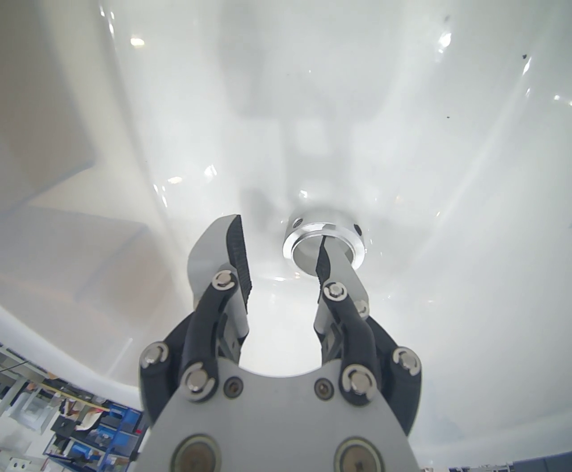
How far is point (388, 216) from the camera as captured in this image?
0.392 ft

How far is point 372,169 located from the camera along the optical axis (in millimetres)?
104

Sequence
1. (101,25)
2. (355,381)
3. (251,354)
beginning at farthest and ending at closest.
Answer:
(251,354)
(101,25)
(355,381)

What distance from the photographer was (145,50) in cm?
8.7

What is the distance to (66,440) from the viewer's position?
2953 millimetres

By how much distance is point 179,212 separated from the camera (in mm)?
144

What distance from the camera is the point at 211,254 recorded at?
0.101 meters

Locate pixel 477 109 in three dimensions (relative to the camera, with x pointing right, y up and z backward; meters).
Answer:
(0.081, 0.053, -0.081)

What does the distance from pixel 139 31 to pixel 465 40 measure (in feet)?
0.422

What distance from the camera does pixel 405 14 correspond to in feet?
0.220

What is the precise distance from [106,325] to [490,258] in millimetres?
238

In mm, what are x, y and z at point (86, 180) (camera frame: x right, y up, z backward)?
(-116, 35, -122)

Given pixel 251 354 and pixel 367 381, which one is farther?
pixel 251 354

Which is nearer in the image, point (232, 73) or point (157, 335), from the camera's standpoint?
point (232, 73)

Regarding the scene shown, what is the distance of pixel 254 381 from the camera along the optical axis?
5.9 centimetres

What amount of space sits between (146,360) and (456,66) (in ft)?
0.496

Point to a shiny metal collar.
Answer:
(333,223)

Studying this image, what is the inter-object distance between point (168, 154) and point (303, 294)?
0.456ft
